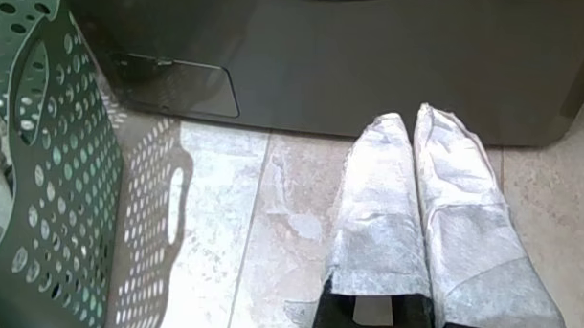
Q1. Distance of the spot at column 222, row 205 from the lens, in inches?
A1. 33.6 inches

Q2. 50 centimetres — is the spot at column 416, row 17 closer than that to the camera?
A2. no

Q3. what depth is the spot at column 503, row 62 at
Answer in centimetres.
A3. 68.8 centimetres

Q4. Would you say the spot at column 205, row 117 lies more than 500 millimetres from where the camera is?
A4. yes

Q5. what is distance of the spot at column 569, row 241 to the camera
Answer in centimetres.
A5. 78.1 centimetres

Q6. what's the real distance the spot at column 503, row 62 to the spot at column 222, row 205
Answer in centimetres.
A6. 40.9 centimetres

